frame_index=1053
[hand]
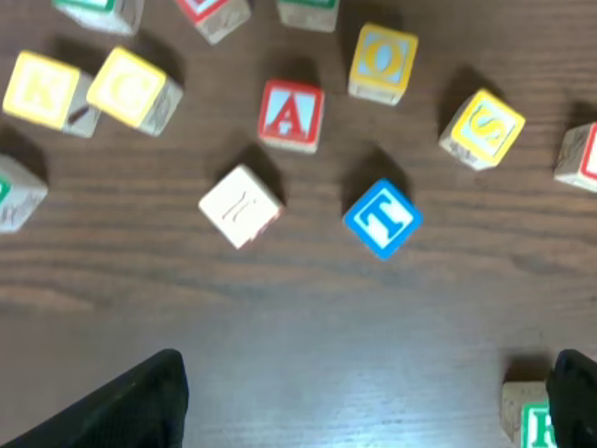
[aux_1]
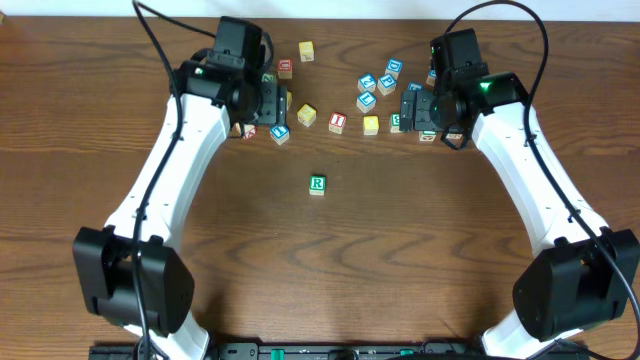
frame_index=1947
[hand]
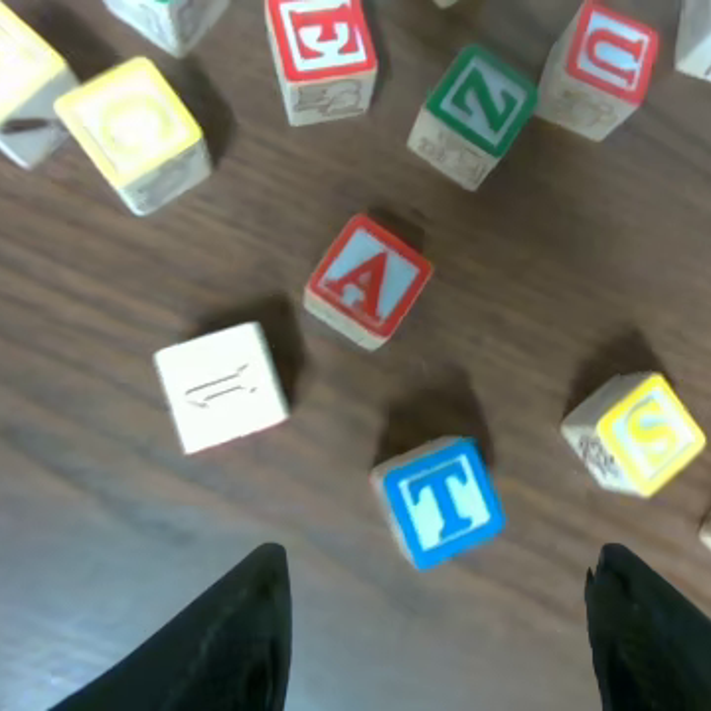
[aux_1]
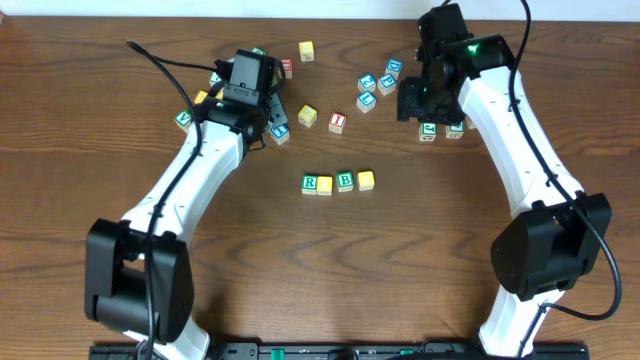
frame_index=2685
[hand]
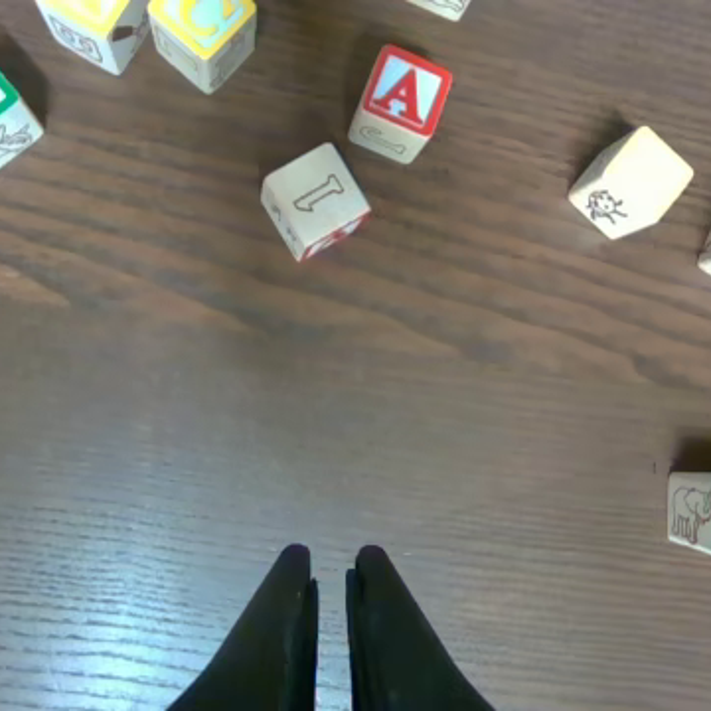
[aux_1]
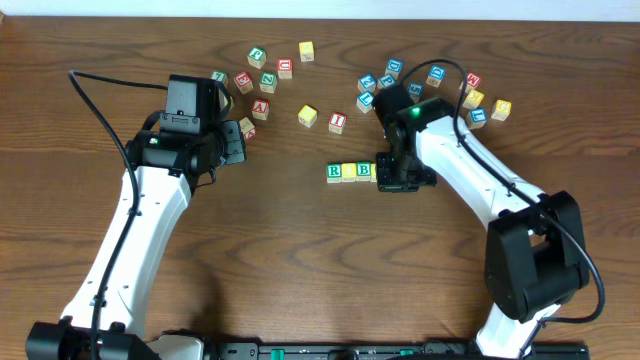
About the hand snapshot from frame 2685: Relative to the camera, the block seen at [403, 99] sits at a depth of 24.2 cm.
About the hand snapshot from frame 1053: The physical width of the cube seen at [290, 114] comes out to 3.0 cm.
